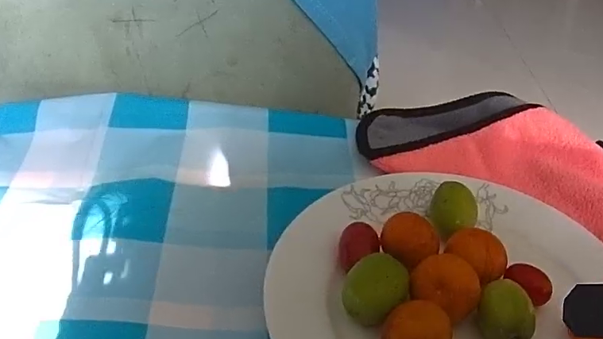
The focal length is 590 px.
- To fix the centring error on the pink towel at x=497, y=138, should the camera be rotated left or right?
= right
- To push the pink towel at x=497, y=138 off the nearer of the photo's left and right edges, which side of it do I poke, left or right?
= left
